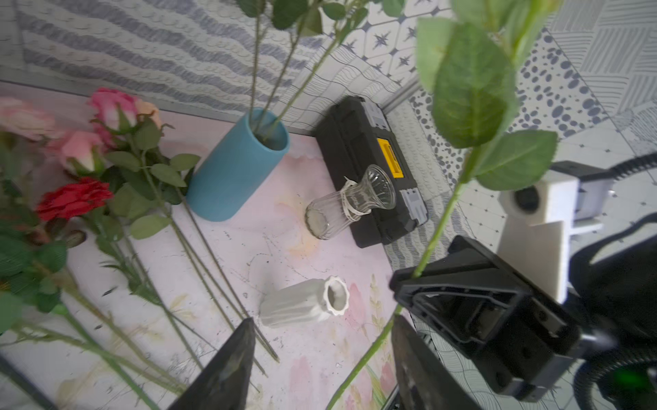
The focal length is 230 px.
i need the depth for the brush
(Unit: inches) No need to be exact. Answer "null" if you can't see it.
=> null
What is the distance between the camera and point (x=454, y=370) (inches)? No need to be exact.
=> 29 inches.
